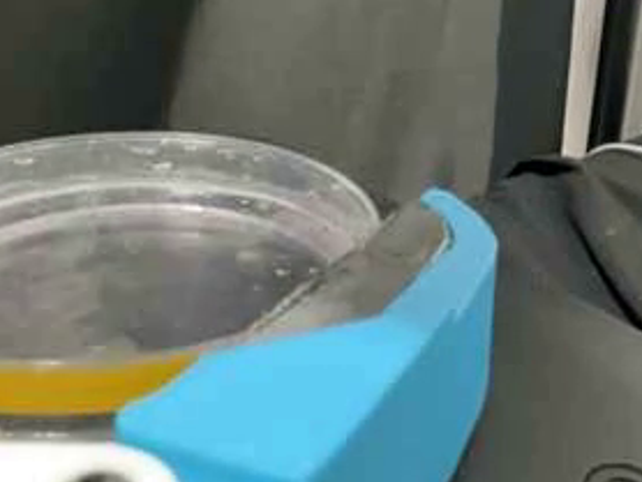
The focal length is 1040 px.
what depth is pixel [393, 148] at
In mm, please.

862 mm

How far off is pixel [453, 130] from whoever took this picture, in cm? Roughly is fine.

90 cm

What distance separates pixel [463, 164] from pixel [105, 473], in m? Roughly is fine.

0.87 m

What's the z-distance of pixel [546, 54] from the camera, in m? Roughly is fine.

0.89 m

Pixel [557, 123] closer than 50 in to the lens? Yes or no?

yes

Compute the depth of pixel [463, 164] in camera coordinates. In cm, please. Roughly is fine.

93 cm

